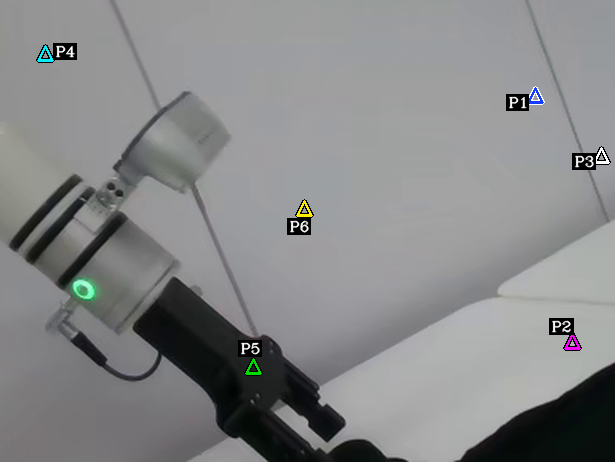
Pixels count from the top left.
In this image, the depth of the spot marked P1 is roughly 983 millimetres.
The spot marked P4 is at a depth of 832 millimetres.
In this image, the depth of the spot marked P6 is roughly 903 millimetres.
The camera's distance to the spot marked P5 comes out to 589 millimetres.
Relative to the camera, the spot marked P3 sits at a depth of 1007 millimetres.
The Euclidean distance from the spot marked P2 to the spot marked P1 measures 361 millimetres.
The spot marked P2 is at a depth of 699 millimetres.
